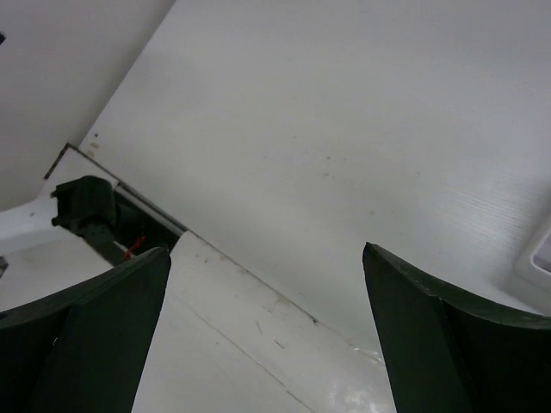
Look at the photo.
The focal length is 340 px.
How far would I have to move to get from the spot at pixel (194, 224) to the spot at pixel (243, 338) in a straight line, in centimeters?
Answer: Close to 20.0 centimeters.
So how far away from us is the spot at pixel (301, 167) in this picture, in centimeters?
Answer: Somewhere near 52.3 centimeters.
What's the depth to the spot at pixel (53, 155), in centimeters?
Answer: It's 74.9 centimeters away.
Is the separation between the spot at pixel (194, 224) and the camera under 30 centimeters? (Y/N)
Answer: N
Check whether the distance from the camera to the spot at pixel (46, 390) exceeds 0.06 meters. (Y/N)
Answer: Y
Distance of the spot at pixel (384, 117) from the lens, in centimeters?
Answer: The depth is 49.7 centimeters.
